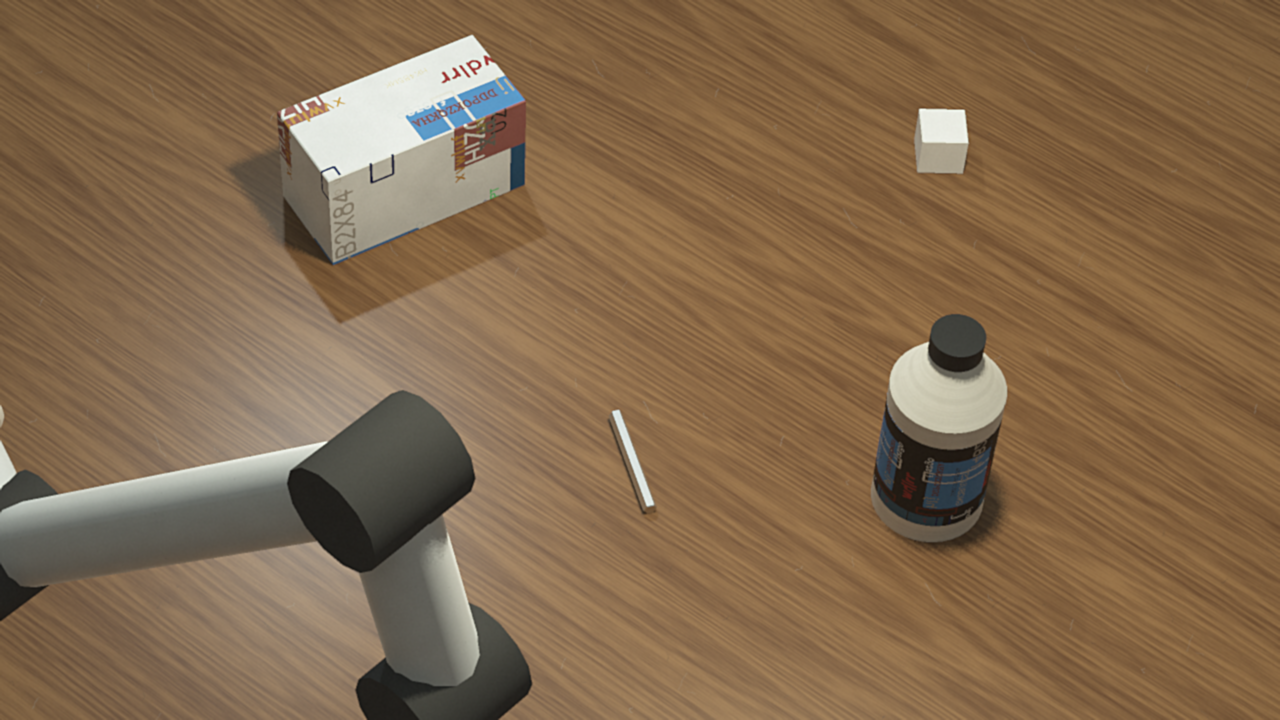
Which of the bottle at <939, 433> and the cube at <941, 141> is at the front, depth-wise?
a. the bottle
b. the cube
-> a
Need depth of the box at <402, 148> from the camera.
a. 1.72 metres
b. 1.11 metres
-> a
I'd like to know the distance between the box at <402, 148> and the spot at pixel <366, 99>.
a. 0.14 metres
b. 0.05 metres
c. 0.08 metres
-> b
